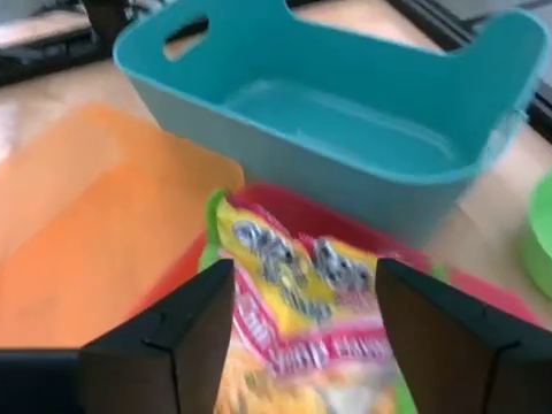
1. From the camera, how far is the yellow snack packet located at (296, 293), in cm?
17.4 centimetres
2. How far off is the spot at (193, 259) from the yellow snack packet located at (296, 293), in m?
0.078 metres
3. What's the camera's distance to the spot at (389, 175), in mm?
177 millimetres
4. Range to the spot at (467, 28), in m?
0.423 metres
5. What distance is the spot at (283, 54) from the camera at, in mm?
384 millimetres
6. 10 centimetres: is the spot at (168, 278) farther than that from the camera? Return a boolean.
true
